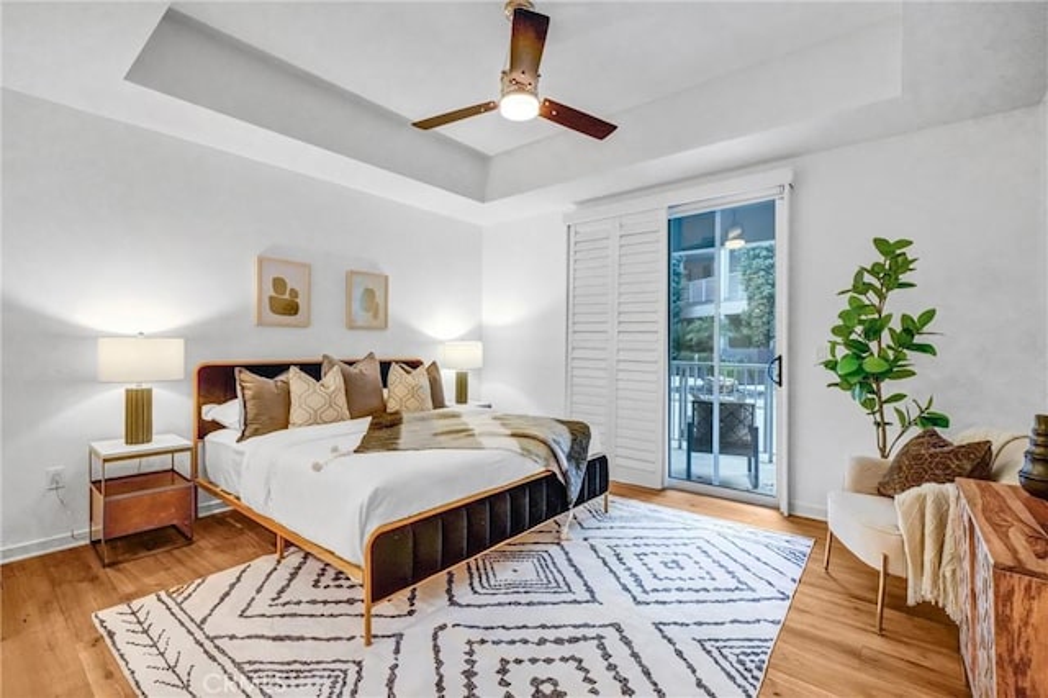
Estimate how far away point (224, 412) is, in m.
3.48
